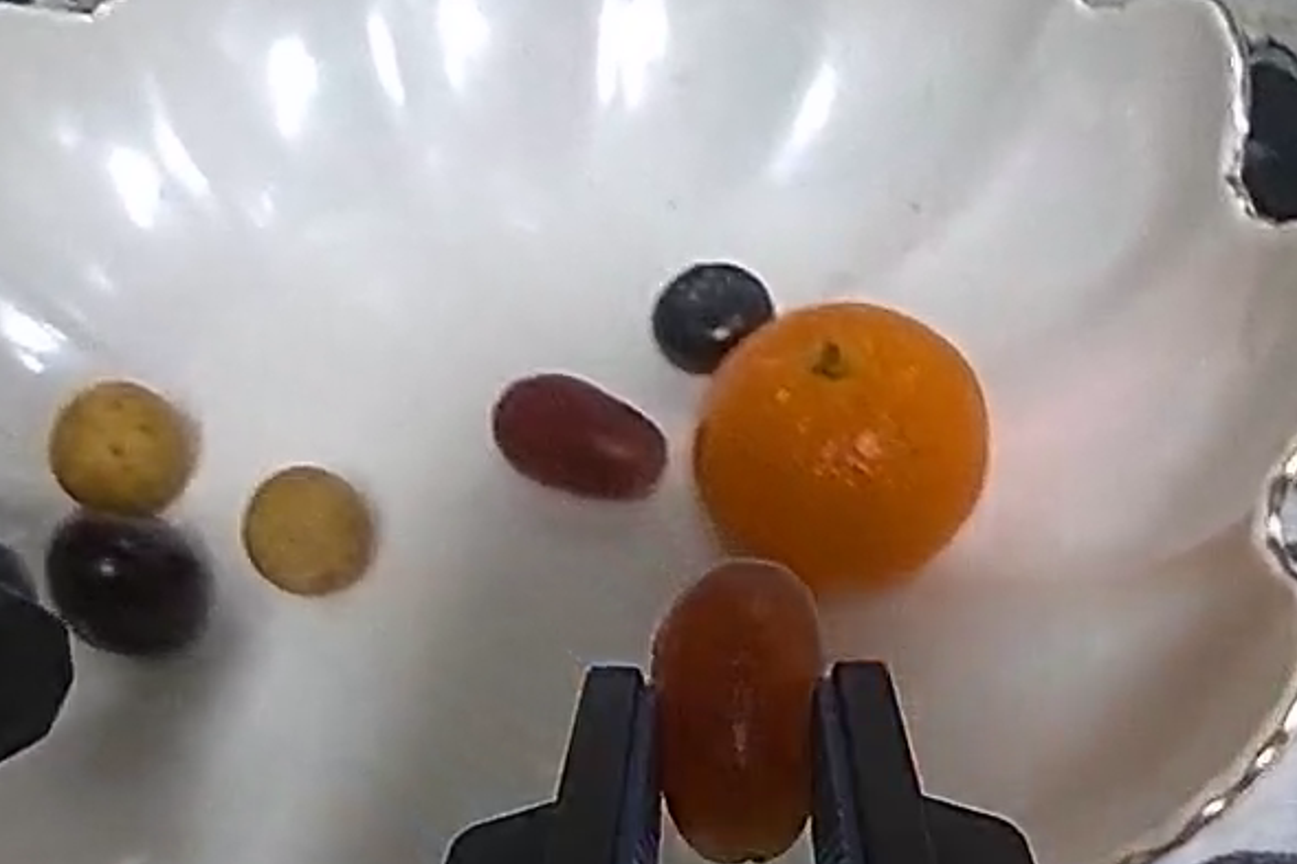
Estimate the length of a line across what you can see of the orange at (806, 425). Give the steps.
True span ≈ 4.5 cm
Endpoints: (710, 380), (972, 504)
Span in pixels = √((972 − 710)² + (504 − 380)²) = 290 px
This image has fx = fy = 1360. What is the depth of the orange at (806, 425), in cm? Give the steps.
Distance from the camera = focal length × true span / span in pixels = 1360 × 4.5 / 290 = 21.1 cm
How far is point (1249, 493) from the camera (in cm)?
17.0
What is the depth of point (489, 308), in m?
0.27
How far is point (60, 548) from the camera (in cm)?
21.4
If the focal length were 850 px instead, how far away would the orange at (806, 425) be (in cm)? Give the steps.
Distance from the camera = focal length × true span / span in pixels = 850 × 4.5 / 290 = 13.2 cm
